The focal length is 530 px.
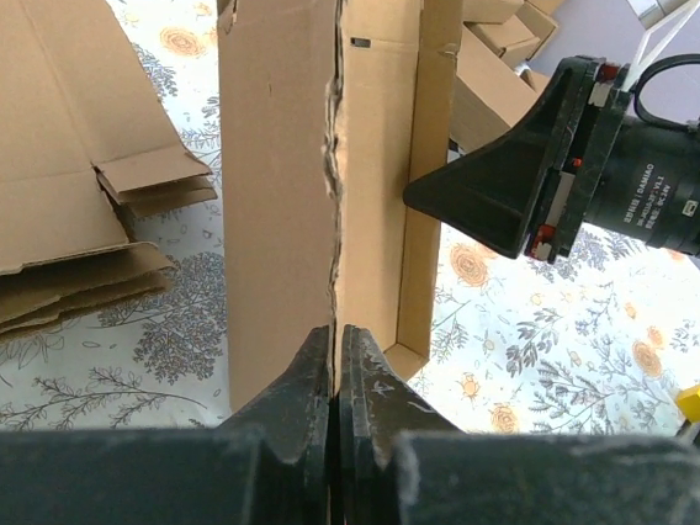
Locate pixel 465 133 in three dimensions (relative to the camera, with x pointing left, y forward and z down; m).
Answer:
(-0.112, 0.515, -0.125)

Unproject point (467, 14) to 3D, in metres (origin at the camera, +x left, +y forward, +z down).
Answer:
(-0.120, 0.540, -0.252)

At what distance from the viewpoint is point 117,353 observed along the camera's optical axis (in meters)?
0.297

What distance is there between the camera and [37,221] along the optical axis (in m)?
0.287

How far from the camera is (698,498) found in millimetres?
30

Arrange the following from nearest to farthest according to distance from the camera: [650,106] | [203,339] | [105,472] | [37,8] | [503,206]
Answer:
[105,472]
[503,206]
[203,339]
[37,8]
[650,106]

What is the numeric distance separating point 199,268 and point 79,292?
9.3 cm

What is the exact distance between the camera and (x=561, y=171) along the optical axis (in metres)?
0.254

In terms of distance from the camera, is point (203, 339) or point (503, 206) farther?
point (203, 339)

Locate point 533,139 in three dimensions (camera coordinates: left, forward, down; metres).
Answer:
(-0.089, 0.258, -0.060)

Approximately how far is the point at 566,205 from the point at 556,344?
25.5 centimetres

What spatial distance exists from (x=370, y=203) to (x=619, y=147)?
125 millimetres

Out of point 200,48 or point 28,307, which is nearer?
point 28,307

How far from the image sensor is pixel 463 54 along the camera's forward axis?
1.701 feet

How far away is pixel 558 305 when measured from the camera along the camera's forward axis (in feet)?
1.658

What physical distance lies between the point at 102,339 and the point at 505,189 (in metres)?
0.237

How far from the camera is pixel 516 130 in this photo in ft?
0.856

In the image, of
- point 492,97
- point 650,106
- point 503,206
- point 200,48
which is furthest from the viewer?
point 650,106

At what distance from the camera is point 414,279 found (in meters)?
0.325

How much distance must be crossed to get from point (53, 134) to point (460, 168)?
24.6 cm

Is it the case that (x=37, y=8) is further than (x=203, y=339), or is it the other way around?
(x=37, y=8)

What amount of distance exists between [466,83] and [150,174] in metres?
0.313

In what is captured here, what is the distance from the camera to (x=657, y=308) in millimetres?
584
